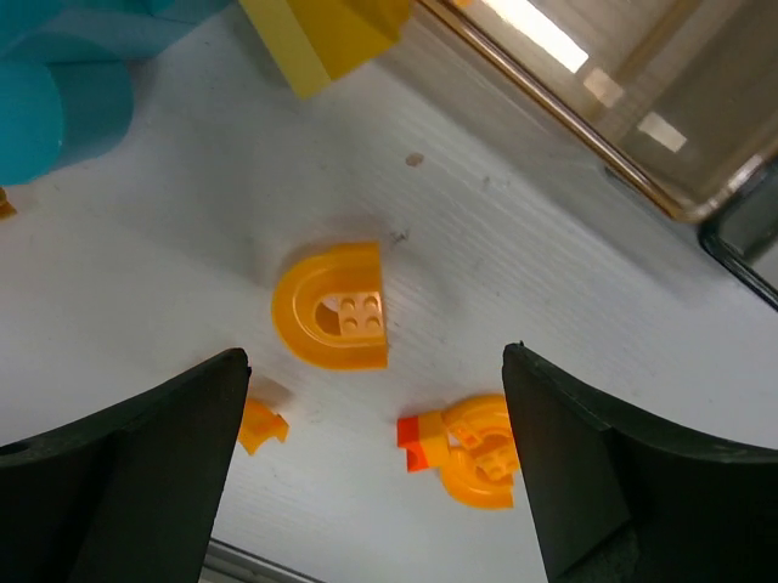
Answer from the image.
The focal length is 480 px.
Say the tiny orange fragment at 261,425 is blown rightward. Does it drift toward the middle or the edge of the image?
The middle

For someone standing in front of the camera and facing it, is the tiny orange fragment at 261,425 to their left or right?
Right

